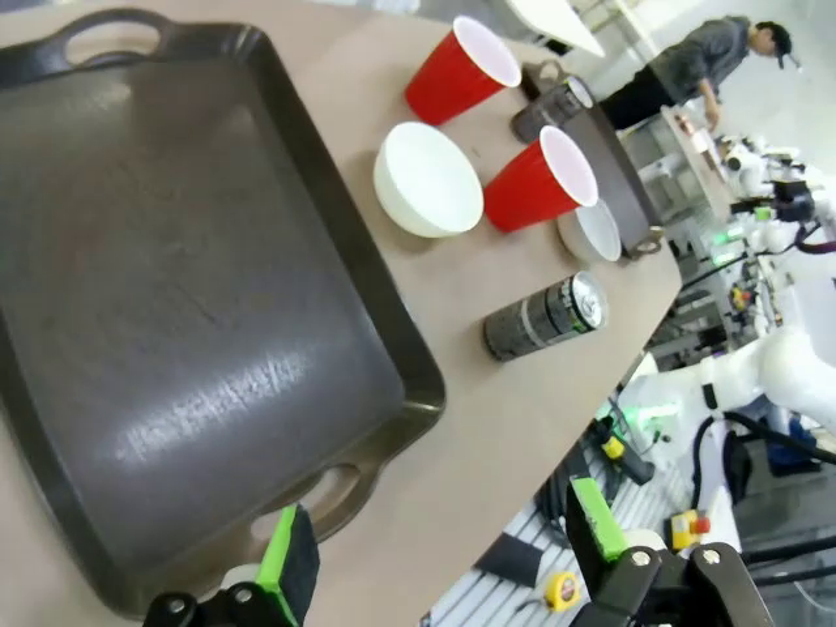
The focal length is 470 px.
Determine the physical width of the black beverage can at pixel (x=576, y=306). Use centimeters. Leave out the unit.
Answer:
4.7
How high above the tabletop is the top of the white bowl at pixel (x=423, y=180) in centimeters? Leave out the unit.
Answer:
5.0
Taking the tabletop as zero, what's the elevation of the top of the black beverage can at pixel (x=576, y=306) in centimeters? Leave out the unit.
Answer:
11.6
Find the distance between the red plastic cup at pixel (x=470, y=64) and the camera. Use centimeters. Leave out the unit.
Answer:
42.6
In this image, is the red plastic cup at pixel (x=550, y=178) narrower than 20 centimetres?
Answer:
Yep
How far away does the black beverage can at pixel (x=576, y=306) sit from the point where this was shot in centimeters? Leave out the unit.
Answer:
37.2
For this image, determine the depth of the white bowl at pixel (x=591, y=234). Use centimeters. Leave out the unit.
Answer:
60.1
